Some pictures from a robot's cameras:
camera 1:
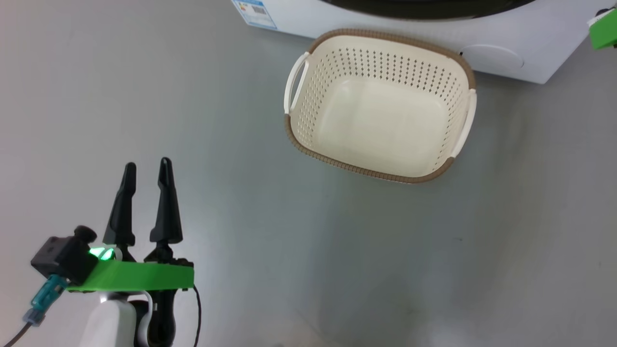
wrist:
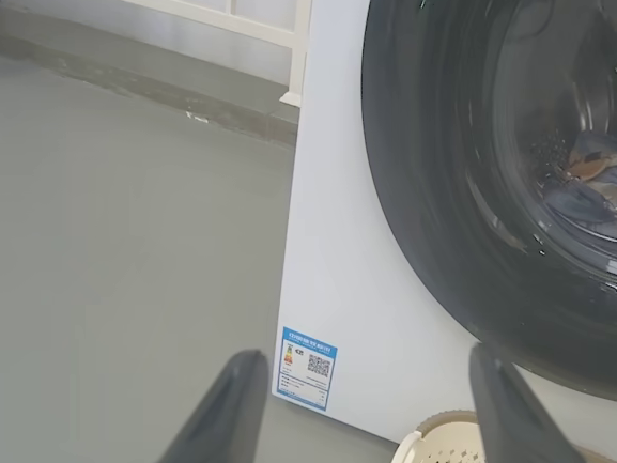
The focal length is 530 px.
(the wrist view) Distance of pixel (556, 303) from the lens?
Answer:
Seen from the camera, pixel (556, 303) lies at a depth of 38.4 cm.
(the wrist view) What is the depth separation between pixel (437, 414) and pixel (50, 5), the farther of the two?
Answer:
The depth gap between pixel (437, 414) and the farther pixel (50, 5) is 97.6 cm.
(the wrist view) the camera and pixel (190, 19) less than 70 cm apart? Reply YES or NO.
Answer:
NO
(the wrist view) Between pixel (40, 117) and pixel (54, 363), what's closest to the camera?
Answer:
Looking at pixel (40, 117) and pixel (54, 363), the camera sits closer to pixel (54, 363).
